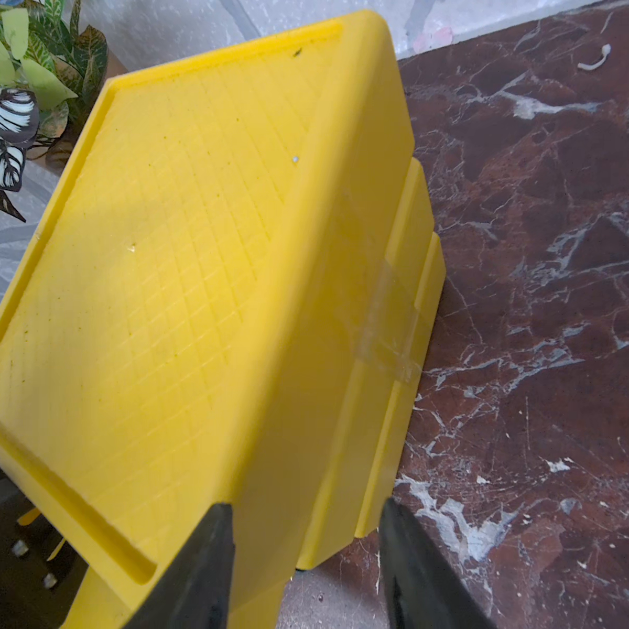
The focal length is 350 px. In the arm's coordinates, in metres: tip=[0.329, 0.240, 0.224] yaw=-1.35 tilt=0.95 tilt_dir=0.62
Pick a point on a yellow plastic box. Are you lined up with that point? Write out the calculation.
Yellow plastic box: at (199, 359)
Going straight down, the gripper lands at: (438, 488)
Gap right in the image: about -0.039 m
Gap up in the image: about 0.044 m
Image right, in the arm's axes = (cos(yaw), sin(yaw)) = (cos(-1.35), sin(-1.35)) = (0.219, -0.976)
Image up, in the arm's axes = (-sin(yaw), cos(yaw)) = (0.976, 0.219)
Move = gap right * image right + gap up * image up = -0.039 * (0.219, -0.976) + 0.044 * (0.976, 0.219) = (0.034, 0.048) m
New position = tip + move = (0.329, 0.240) + (0.034, 0.048) = (0.363, 0.288) m
Length of the move = sqrt(0.034^2 + 0.048^2) = 0.059 m
Lined up (within 0.02 m)? 0.059 >= 0.02, so no
